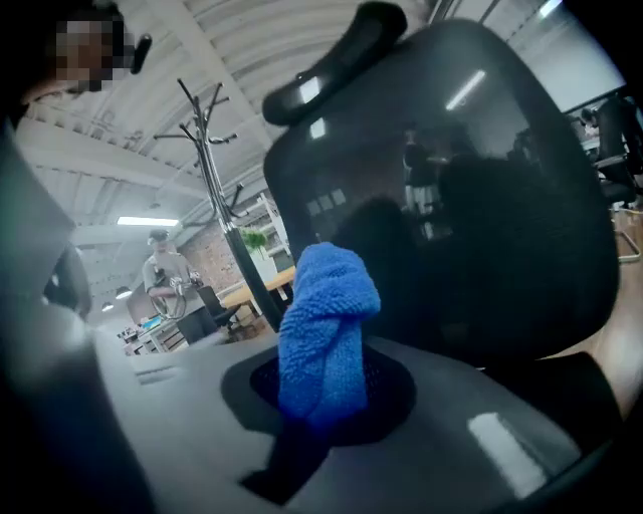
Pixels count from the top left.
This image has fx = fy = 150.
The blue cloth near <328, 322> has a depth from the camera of 66 millimeters.
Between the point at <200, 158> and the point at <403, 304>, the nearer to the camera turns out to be the point at <403, 304>.
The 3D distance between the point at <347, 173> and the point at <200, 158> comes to 580 millimeters.
